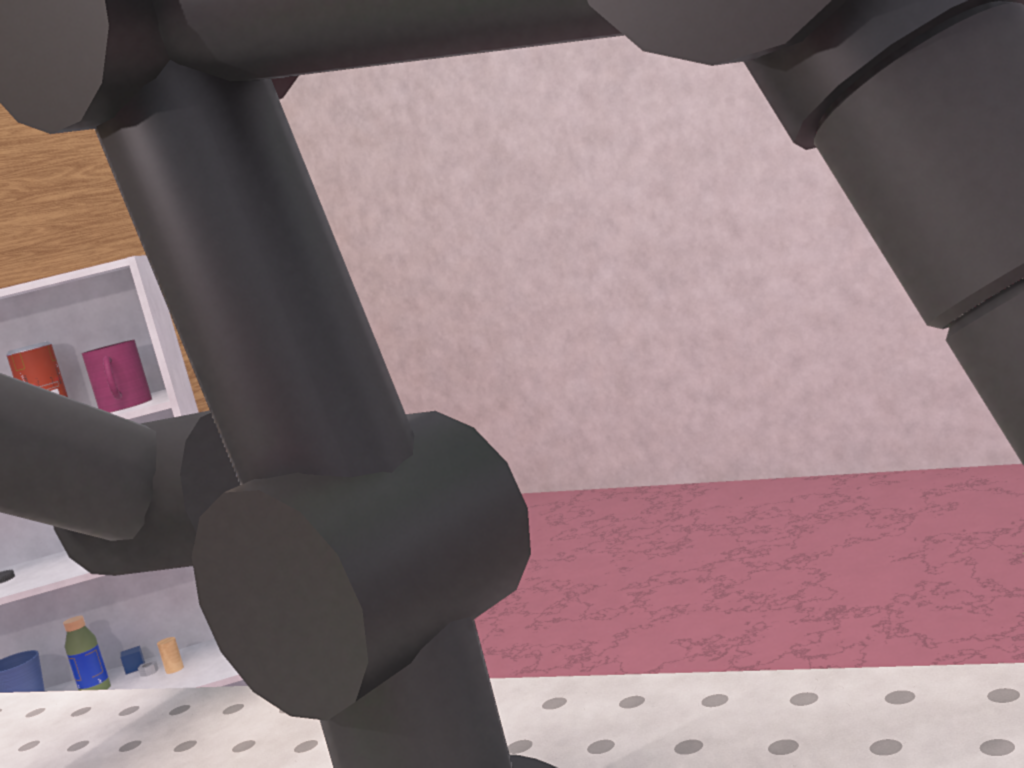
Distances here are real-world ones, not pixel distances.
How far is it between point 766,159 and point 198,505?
9.178 feet

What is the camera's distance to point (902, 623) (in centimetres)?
237.6

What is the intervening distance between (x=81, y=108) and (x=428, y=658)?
0.855ft

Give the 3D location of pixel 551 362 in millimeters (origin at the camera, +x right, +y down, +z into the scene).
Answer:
(132, -72, 3928)

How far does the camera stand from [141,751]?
796 millimetres

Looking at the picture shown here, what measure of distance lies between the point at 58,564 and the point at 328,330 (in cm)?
148.7

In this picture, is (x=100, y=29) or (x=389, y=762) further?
(x=389, y=762)

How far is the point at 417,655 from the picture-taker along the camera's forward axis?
0.485 meters

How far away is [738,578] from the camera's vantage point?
283.9cm

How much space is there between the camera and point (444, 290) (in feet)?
13.447

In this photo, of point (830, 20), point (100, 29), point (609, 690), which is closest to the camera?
point (830, 20)

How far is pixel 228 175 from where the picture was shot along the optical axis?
47.0 centimetres

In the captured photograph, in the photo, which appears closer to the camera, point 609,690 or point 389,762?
point 389,762

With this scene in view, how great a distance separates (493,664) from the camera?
268.5 centimetres

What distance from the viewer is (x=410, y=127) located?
399.3cm

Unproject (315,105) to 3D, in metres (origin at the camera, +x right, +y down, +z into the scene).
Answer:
(-0.703, -0.997, 4.200)

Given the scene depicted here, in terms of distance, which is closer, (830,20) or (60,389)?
(830,20)

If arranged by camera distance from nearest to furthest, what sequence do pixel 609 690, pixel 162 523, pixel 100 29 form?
pixel 100 29 < pixel 609 690 < pixel 162 523

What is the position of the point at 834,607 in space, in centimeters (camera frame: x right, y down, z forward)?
(69.7, 48.3, 253.5)

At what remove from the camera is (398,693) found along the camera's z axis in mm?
484

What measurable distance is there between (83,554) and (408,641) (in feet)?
1.454

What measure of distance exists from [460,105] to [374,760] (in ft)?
11.593

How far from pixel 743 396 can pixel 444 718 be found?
316.3 centimetres
